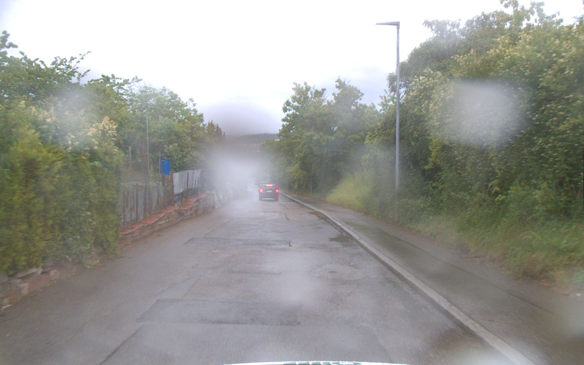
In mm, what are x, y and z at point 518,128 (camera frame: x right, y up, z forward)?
(3955, 862, 8748)

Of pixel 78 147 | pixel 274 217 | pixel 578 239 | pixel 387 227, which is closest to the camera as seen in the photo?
pixel 578 239

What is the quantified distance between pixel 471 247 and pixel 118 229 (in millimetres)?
7083

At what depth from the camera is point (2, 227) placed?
5.96 meters

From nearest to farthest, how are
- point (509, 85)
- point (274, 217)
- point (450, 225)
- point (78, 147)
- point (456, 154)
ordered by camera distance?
point (78, 147), point (509, 85), point (450, 225), point (456, 154), point (274, 217)

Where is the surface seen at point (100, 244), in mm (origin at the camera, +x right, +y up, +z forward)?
(-3770, -1181, 9417)

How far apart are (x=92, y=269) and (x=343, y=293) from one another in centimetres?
448

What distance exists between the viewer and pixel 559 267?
6320mm

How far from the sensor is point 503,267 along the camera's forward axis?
7713 millimetres

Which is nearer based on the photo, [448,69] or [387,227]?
[448,69]

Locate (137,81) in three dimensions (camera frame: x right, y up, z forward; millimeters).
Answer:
(-10909, 6394, 33746)

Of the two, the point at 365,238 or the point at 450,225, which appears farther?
the point at 365,238

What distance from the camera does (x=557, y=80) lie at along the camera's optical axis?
24.6 ft

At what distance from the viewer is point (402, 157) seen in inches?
619

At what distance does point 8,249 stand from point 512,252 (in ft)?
23.3

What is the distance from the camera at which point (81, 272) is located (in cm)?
826

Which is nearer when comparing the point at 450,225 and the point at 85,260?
the point at 85,260

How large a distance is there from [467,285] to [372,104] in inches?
1486

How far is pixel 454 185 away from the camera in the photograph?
11.8 m

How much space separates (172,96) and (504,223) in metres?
33.3

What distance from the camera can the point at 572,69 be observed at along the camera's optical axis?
6.93 meters

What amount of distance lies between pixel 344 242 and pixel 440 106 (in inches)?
160

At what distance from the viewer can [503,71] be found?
9.29 meters
